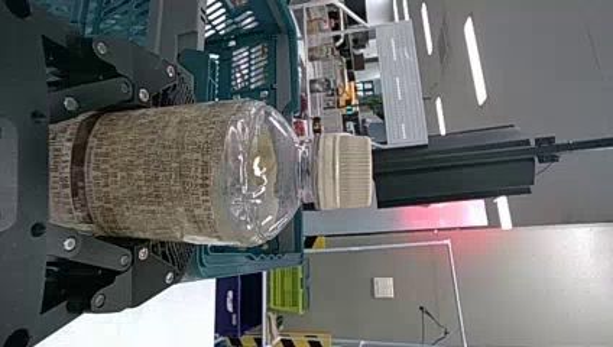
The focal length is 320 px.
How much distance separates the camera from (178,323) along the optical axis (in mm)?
572

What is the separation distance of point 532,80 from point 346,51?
5.564 m

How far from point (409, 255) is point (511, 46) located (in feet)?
9.473

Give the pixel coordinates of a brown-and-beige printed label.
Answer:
(152,174)

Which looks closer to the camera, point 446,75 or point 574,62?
point 574,62

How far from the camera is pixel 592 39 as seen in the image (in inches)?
91.69

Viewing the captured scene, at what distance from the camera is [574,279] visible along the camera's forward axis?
71.93 inches

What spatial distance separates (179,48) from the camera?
0.259 metres

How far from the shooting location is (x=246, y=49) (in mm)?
606

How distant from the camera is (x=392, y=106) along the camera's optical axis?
1610 millimetres

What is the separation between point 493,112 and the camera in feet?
12.513

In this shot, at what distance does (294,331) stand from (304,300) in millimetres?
310

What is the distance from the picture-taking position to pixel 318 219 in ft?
7.483

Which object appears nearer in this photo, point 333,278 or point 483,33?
point 333,278

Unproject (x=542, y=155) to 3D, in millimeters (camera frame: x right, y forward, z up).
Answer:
(993, 1333, 72)

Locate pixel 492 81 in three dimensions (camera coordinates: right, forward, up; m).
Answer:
(2.259, 3.888, 1.130)

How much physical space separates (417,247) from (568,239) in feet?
2.911
